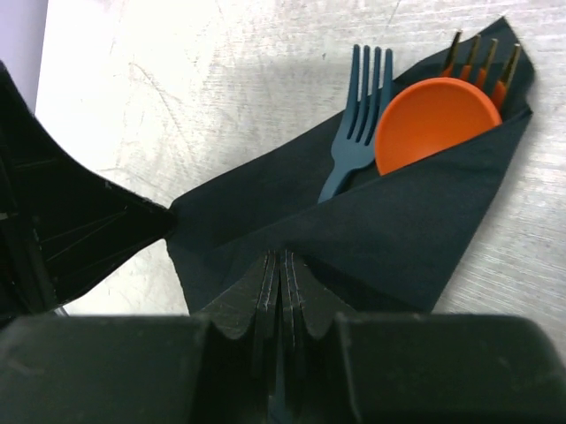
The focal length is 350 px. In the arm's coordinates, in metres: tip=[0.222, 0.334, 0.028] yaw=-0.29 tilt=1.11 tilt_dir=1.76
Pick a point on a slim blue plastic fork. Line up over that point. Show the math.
Slim blue plastic fork: pixel (352, 152)
Spot straight below the gripper: (308, 252)
Gap right in the image ≈ 0.030 m
Gap up in the image ≈ 0.042 m
Image right, in the arm's axes = (cos(yaw), sin(yaw)) = (cos(-0.29), sin(-0.29)) = (0.958, -0.286)
Image up, in the arm's axes = (-sin(yaw), cos(yaw)) = (0.286, 0.958)
Move = gap right * image right + gap up * image up = 0.030 * (0.958, -0.286) + 0.042 * (0.286, 0.958) = (0.041, 0.032) m
Target = tip + move = (0.222, 0.334) + (0.041, 0.032) = (0.263, 0.366) m
Distance to move = sqrt(0.041^2 + 0.032^2) = 0.052 m
Lined up before the move (within 0.02 m)? 0.052 >= 0.02, so no
